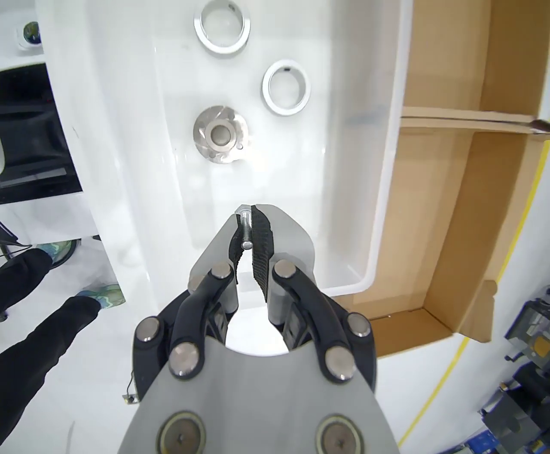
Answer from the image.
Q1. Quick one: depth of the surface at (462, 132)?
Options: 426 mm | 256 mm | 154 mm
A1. 256 mm

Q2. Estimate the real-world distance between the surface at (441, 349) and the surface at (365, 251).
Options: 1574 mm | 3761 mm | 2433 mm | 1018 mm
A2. 2433 mm

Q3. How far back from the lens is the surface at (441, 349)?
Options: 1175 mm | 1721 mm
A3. 1721 mm

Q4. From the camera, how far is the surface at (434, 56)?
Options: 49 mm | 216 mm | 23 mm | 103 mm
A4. 216 mm

